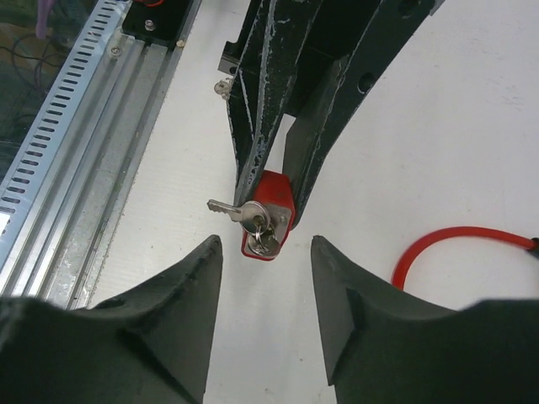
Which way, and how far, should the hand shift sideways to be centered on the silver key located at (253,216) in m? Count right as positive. -0.006
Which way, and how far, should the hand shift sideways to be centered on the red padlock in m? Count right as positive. +0.003
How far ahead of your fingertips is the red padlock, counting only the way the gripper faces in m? 0.020
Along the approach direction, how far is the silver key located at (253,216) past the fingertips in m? 0.005
